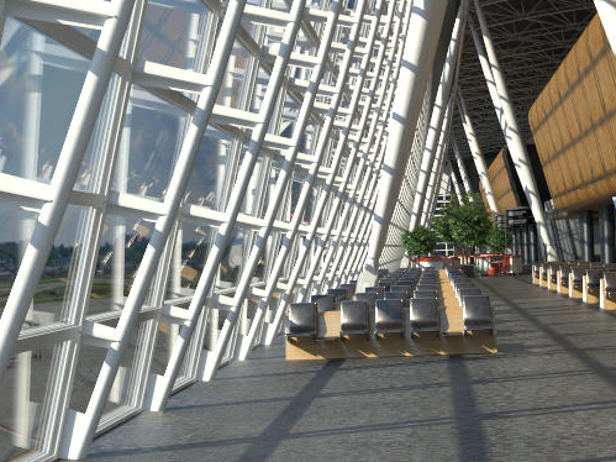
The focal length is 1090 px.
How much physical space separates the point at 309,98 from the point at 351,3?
9.98m

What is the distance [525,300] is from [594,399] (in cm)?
2002

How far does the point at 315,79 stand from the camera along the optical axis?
47.2 ft

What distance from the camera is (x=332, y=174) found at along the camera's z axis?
19.8m

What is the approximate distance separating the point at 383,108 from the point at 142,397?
17.2 meters

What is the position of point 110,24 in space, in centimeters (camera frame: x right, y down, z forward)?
(-114, -119, 635)

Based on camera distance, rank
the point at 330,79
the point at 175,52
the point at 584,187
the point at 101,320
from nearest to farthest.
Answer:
1. the point at 101,320
2. the point at 175,52
3. the point at 330,79
4. the point at 584,187

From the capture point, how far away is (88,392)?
32.9 feet

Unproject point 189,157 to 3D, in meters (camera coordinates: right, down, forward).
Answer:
(-0.98, -0.60, 9.05)

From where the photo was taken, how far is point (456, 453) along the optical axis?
857 centimetres

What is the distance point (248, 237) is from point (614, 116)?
18.1 m

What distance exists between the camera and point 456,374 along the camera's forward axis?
13874 mm

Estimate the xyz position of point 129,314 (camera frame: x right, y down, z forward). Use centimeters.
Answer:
(-149, 70, 908)

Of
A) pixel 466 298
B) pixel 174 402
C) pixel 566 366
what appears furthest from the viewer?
pixel 466 298

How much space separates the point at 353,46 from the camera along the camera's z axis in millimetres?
17044

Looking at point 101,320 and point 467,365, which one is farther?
point 467,365

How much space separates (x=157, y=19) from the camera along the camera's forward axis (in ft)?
32.4

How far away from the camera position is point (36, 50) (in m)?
7.29

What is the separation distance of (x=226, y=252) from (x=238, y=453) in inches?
258

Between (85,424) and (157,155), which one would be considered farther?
(157,155)

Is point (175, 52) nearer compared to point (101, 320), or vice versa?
point (101, 320)

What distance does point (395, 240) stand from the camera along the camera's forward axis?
6002 cm

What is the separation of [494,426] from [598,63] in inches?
945
